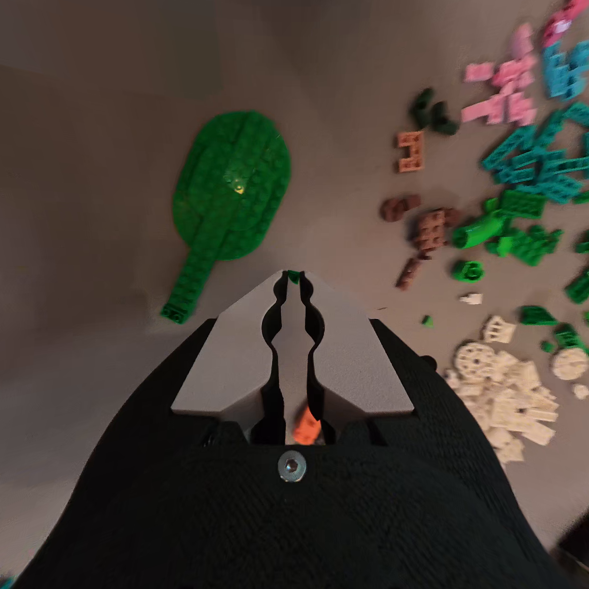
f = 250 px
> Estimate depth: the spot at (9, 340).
Looks like 17 cm.
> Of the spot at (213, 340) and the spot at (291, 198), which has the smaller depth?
The spot at (213, 340).
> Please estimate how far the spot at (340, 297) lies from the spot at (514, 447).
I get 23 cm.
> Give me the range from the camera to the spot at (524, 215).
18 cm or so.
